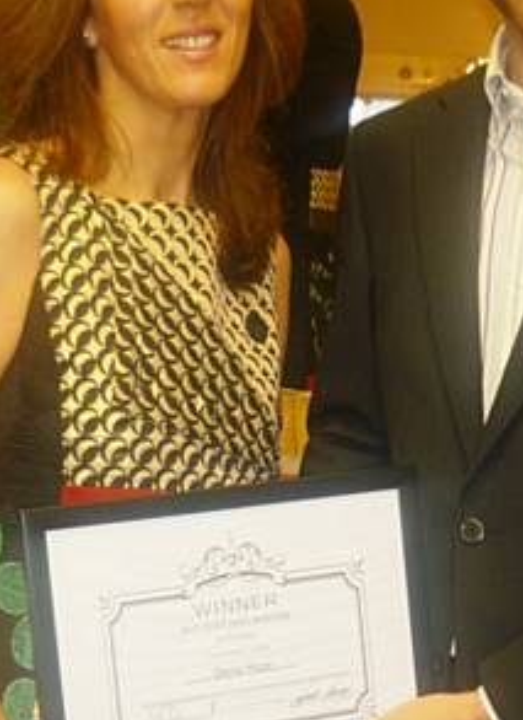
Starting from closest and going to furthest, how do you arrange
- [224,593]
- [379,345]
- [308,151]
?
[224,593] < [379,345] < [308,151]

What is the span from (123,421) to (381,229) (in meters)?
0.36

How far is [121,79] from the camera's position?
5.23 feet

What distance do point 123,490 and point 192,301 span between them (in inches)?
9.0

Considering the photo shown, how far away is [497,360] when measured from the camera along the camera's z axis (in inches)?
56.7

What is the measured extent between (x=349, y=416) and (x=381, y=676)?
361 mm

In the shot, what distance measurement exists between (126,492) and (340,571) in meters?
0.24

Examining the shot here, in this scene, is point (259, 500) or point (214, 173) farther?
point (214, 173)

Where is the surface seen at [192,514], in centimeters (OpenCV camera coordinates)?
(-6, 14, 130)

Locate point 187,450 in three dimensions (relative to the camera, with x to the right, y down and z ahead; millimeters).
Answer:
(-75, 93, 1480)

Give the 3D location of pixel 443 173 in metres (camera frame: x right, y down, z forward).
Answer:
(0.19, -0.20, 1.54)

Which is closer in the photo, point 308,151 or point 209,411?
point 209,411

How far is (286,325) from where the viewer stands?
1881 millimetres

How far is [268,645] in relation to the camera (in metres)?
1.33

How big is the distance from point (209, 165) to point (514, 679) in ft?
2.34

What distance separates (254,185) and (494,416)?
498 millimetres

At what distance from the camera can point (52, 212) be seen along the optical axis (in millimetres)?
1477

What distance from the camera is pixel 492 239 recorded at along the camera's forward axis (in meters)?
1.48

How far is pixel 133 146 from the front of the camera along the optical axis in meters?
1.60

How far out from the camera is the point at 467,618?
1.41 m

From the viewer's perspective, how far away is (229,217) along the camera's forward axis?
167cm

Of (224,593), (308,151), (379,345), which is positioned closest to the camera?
(224,593)
